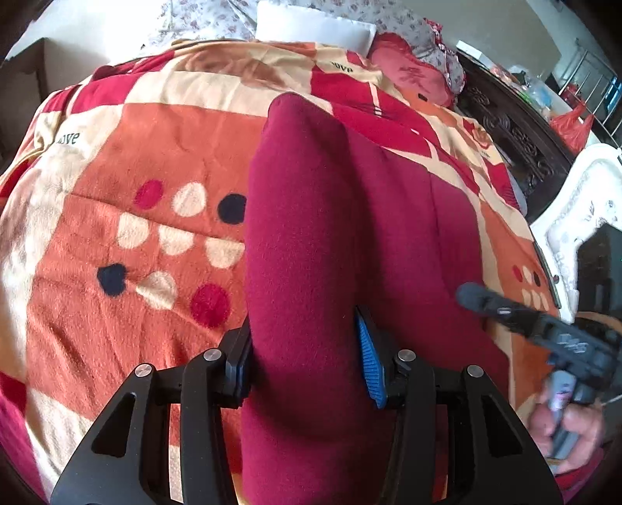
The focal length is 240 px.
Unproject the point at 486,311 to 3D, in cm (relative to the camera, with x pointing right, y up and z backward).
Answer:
(12.0, -3.9, -12.4)

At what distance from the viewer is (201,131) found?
204 mm

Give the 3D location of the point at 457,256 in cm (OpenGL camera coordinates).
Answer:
(10.7, -0.2, -14.6)

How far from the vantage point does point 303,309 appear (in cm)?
9.1

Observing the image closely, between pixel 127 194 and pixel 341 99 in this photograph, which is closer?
pixel 127 194

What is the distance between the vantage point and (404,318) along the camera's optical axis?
0.128 metres

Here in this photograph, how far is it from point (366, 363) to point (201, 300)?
0.112 metres

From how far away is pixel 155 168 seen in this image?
7.14 inches

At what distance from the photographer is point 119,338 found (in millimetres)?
117

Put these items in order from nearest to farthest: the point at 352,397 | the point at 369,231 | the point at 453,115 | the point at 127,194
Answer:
the point at 352,397
the point at 369,231
the point at 127,194
the point at 453,115

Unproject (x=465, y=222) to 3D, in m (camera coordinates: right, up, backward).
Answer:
(0.121, 0.025, -0.154)

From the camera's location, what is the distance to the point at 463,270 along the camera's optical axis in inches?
5.72

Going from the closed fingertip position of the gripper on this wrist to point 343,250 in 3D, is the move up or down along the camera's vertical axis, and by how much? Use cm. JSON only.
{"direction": "up", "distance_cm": 3.6}

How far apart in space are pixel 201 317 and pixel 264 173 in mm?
98

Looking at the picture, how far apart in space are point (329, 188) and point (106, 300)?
6.62 inches

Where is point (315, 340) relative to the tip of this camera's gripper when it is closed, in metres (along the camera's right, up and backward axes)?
(0.003, 0.002, 0.044)

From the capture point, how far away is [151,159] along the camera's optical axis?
0.599 feet

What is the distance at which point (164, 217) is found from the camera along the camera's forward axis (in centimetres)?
16.7

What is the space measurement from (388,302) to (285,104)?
147mm

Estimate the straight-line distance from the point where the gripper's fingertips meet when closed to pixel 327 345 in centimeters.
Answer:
4.4

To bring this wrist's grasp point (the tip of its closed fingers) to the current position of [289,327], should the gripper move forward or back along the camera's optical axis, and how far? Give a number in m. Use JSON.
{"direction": "back", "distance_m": 0.043}

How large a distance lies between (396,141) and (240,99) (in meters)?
0.186

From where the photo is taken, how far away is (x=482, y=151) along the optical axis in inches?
20.70

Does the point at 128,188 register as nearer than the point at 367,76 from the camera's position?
Yes

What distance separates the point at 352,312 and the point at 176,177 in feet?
0.612

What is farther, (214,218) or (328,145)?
(214,218)

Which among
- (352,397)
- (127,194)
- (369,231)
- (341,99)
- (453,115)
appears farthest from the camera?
(453,115)
